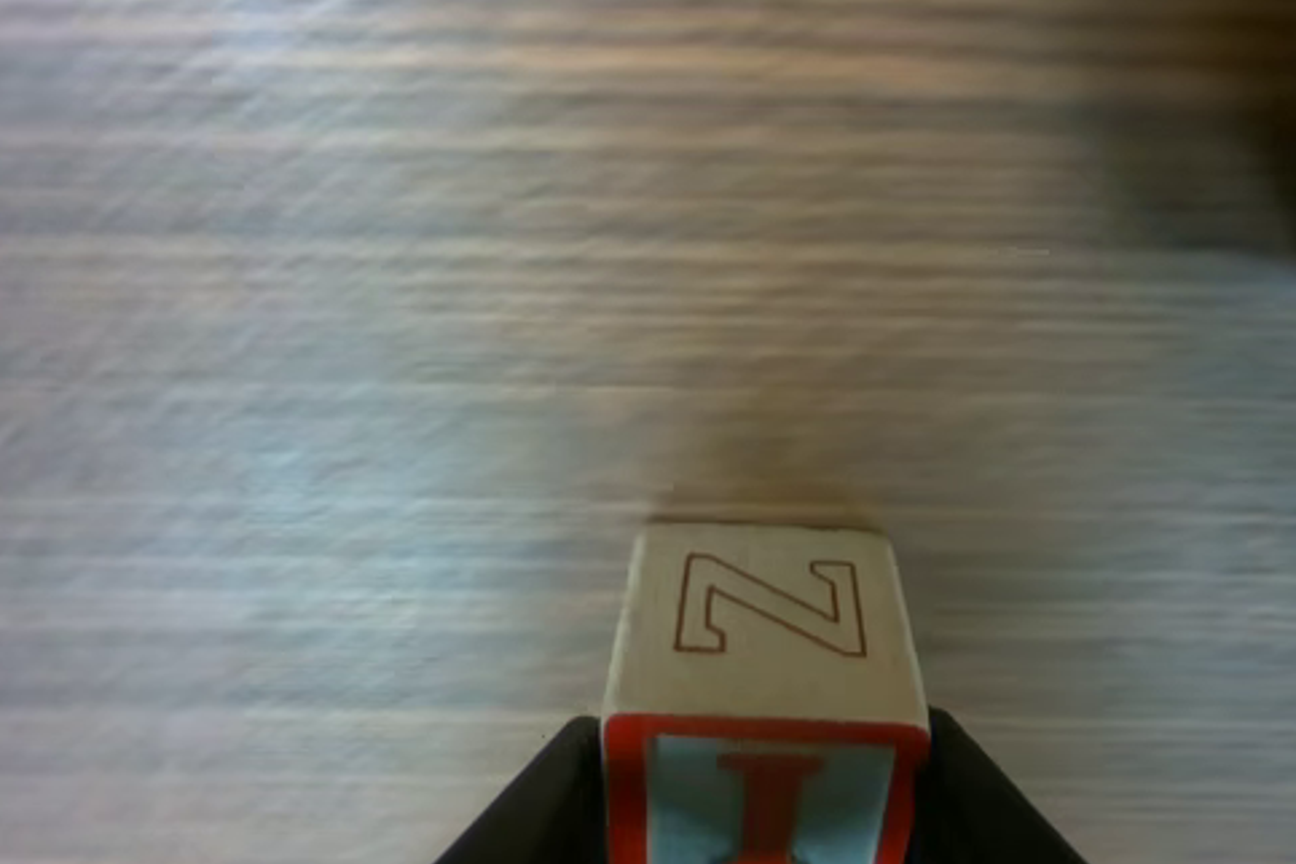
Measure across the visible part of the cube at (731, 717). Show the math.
Physical span ≈ 3.0 cm
Edges: (605, 713), (927, 725)
Span in the image = sqrt((927 - 605)^2 + (725 - 713)^2) = 322 px
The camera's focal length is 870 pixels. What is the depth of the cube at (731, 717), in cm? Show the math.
Distance from the camera = focal length * physical span / span in the image = 870 * 3.0 / 322 = 8.1 cm
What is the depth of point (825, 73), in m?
0.078
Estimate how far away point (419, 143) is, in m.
0.081
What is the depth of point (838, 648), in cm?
8.8
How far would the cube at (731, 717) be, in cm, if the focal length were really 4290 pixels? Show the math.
Distance from the camera = focal length * physical span / span in the image = 4290 * 3.0 / 322 = 40.0 cm
